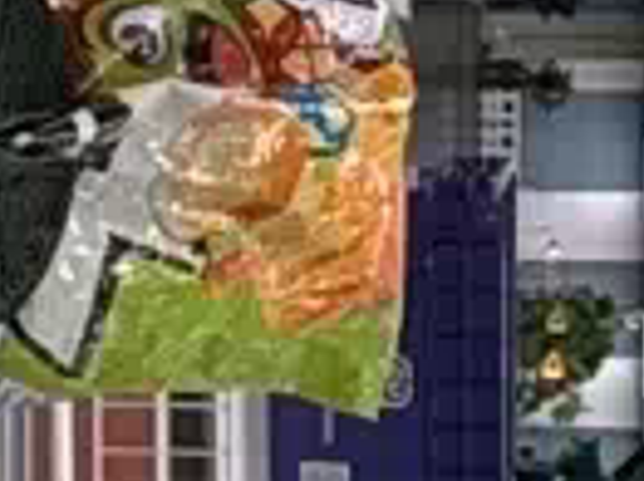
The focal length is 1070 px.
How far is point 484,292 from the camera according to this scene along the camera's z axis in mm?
1403

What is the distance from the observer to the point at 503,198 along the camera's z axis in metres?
1.415

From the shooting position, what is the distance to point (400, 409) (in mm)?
1463

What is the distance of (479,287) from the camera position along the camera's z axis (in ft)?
4.606
